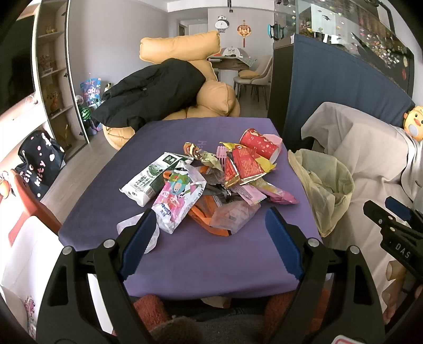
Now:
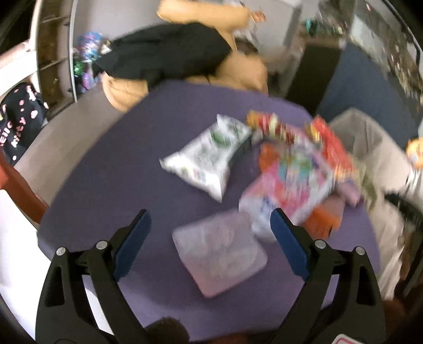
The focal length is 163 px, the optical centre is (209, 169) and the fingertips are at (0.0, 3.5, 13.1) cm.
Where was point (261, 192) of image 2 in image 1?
[160, 201]
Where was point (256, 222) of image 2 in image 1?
[160, 219]
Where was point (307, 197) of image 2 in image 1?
[183, 202]
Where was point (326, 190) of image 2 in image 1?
[196, 196]
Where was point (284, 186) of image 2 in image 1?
[172, 196]
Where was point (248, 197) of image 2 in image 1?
[154, 205]
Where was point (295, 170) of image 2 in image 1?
[179, 184]
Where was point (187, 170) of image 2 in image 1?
[130, 192]
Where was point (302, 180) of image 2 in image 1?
[181, 190]
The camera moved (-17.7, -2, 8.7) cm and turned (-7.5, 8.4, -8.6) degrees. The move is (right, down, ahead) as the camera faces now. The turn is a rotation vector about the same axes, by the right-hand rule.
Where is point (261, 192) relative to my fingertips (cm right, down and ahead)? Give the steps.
Same point in image 1: (160, 201)
Lens distortion: small
Corrected for the turn = (160, 201) rotated by (7.5, -8.4, 8.6) degrees = (131, 171)
Parallax in x = 131 - 261 = -130 px
Pixels from centre = 131 - 209 = -78 px
Depth = (focal length * move right - pixels from centre * move ahead) / parallax = (163 * (-17.7) - (-78) * 8.7) / (-130) = (-2885.1 - (-678.6)) / (-130) = -2206.5 / (-130) = 17.0 cm
Right of the camera: about 5.7 cm
Down from the camera: about 2.5 cm
Offset = (right, down, depth) - fingertips = (5.7, 2.5, 17.0) - (0.0, 3.5, 13.1) = (5.7, -1.0, 3.9) cm
Between the fingers? no
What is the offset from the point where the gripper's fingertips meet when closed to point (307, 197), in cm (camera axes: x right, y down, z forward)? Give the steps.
Same point in image 1: (183, 202)
Lens distortion: too large to triangulate
Depth: about 14.6 cm
Right of the camera: about 10.2 cm
Down from the camera: about 2.9 cm
Offset = (right, down, depth) - fingertips = (10.2, 2.9, 14.6) - (0.0, 3.5, 13.1) = (10.2, -0.6, 1.5) cm
Between the fingers? no
